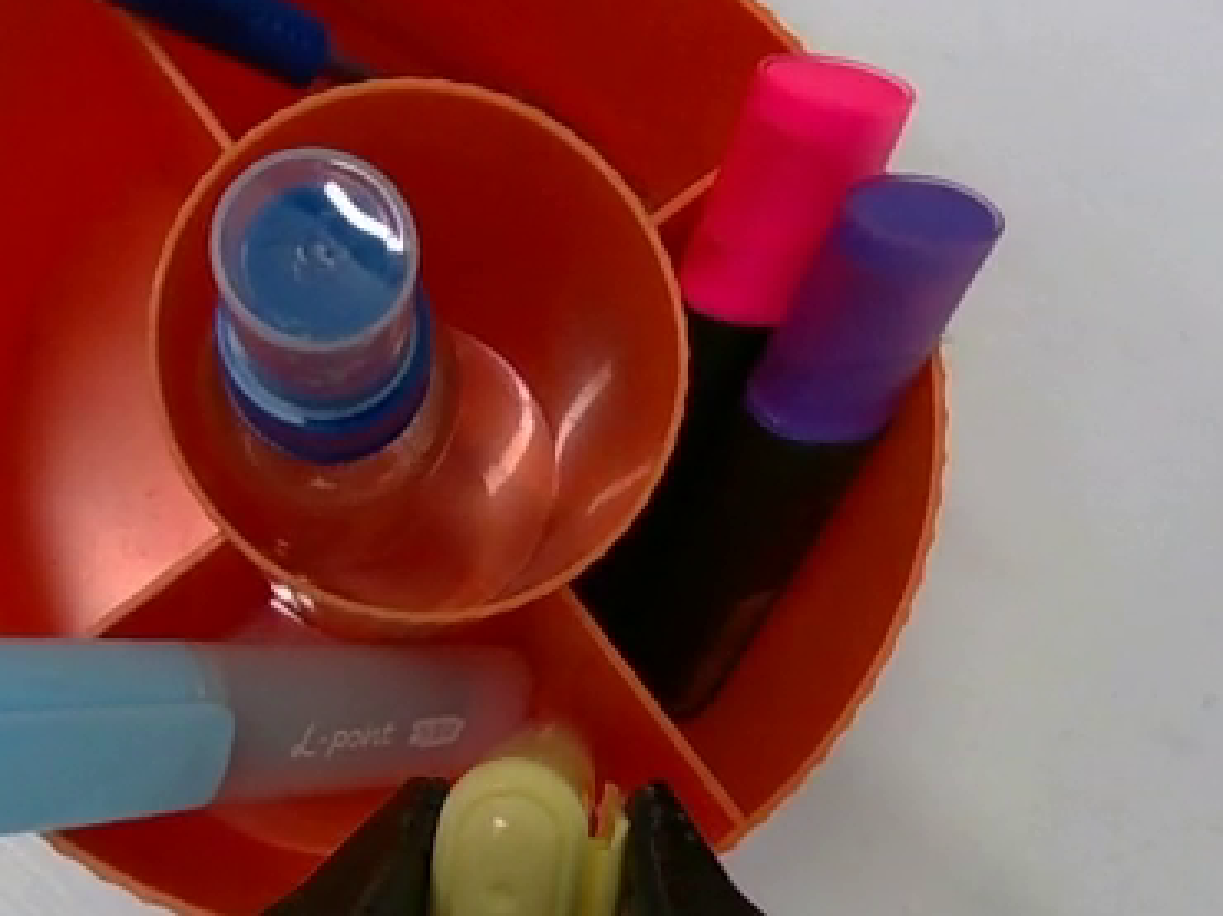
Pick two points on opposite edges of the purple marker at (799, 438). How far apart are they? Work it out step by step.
Physical size ≈ 1.8 cm
Endpoints: (743, 404), (853, 471)
Apparent size = √((853 − 743)² + (471 − 404)²) = 129 px
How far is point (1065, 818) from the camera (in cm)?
28.7
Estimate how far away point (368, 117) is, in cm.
14.8
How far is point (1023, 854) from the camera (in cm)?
28.5
